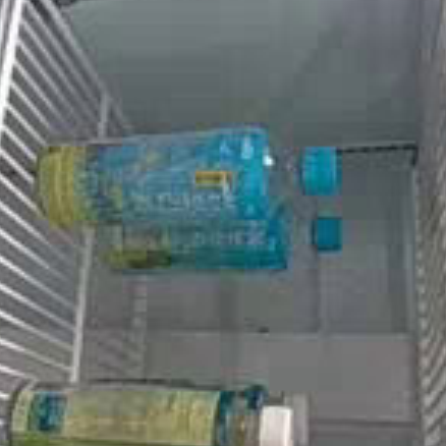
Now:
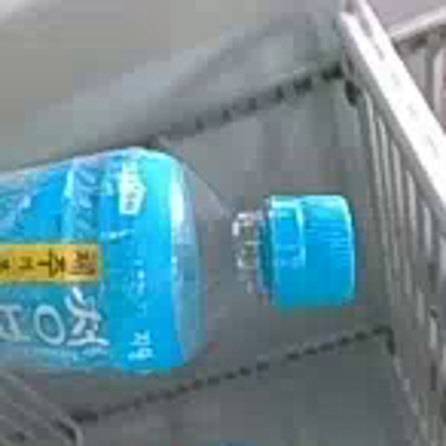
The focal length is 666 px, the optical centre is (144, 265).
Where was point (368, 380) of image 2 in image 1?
[387, 183]
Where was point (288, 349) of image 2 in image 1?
[334, 145]
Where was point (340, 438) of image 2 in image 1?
[353, 220]
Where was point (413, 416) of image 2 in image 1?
[412, 216]
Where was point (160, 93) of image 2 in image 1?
out of view
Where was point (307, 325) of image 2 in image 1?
[354, 129]
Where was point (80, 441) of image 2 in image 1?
hidden
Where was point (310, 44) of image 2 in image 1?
out of view
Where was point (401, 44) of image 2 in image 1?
out of view
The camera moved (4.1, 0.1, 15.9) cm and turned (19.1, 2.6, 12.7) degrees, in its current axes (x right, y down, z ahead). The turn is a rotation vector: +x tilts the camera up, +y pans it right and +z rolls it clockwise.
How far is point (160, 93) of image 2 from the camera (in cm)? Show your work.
Same point in image 1: out of view, so can't triangulate
Depth ≈ 31.7 cm
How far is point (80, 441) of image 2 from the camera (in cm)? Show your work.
Same point in image 1: hidden, so can't triangulate
Depth ≈ 58.5 cm
